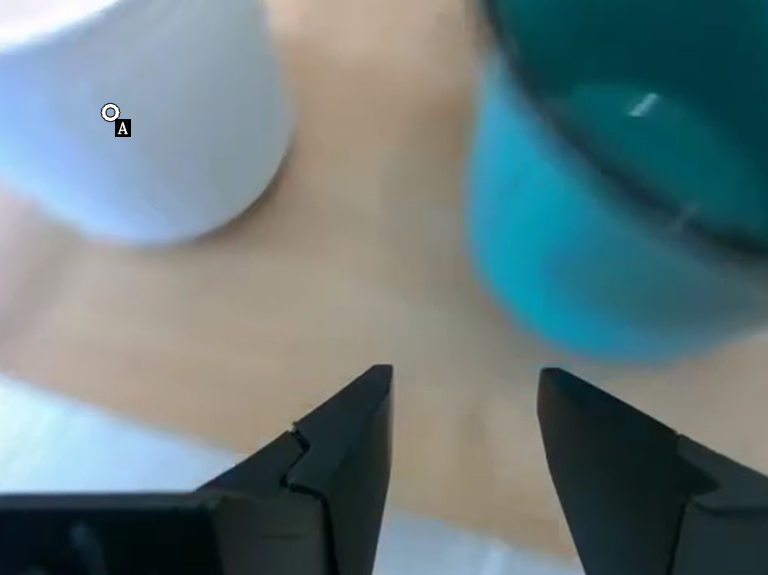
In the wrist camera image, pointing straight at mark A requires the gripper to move up.
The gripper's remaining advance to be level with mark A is 1.3 cm.
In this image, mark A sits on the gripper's left.
